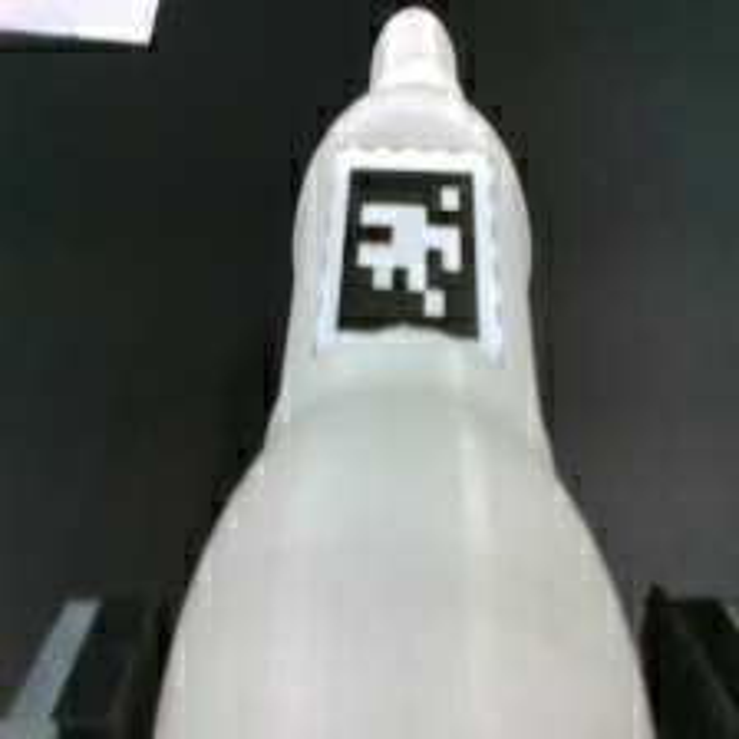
**Question:** Let me know the depth of the bulb at [404, 430]. [inches]
**Answer:** about 2.4 in

**Question:** In this picture, how far from the camera is pixel [70, 123], in inches?
**Answer:** about 5.6 in

**Question:** Is pixel [275, 90] or pixel [117, 348] the nearer one?
**Answer:** pixel [117, 348]

**Question:** Depth reading at pixel [595, 364], in inches?
**Answer:** about 4.8 in

